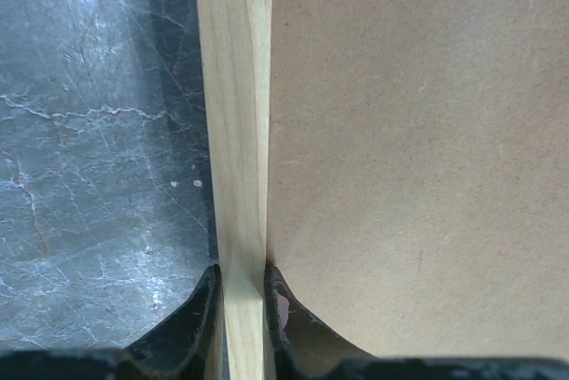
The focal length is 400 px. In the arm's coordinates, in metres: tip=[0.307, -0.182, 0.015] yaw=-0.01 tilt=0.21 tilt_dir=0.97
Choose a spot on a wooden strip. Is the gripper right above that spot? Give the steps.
Wooden strip: pixel (246, 179)
Going straight down, the gripper lands at: (243, 275)
Error right in the picture ≈ 0.002 m
Error up in the picture ≈ 0.043 m
Picture right, in the arm's axes = (cos(yaw), sin(yaw)) = (cos(-0.01), sin(-0.01)) = (1.000, -0.010)
Picture up, in the arm's axes = (-sin(yaw), cos(yaw)) = (0.010, 1.000)
Move = error right × picture right + error up × picture up = 0.002 × (1.000, -0.010) + 0.043 × (0.010, 1.000) = (0.002, 0.043) m
Target = tip + move = (0.307, -0.182) + (0.002, 0.043) = (0.309, -0.139) m
Distance to move = √(0.002² + 0.043²) = 0.043 m
Lined up (within 0.02 m)? 0.043 ≥ 0.02, so no
